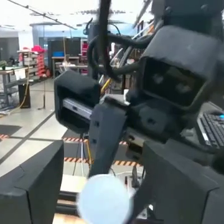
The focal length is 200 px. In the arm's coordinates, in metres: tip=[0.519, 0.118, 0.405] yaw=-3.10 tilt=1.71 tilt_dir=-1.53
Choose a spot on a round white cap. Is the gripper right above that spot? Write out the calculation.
Round white cap: at (104, 199)
Spot straight below the gripper: (104, 173)
Offset right in the image ≈ 0.000 m
Offset up in the image ≈ -0.009 m
Image right, in the arm's axes = (cos(yaw), sin(yaw)) = (cos(-3.10), sin(-3.10)) = (-0.999, -0.042)
Image up, in the arm's axes = (-sin(yaw), cos(yaw)) = (0.042, -0.999)
Move = offset right × image right + offset up × image up = 0.000 × (-0.999, -0.042) + (-0.009) × (0.042, -0.999) = (0.000, 0.009) m
Goal = tip + move = (0.519, 0.118) + (0.000, 0.009) = (0.519, 0.127) m
Length of the move = √(0.000² + 0.009²) = 0.009 m
Lined up (within 0.02 m)? 0.009 < 0.02, so yes
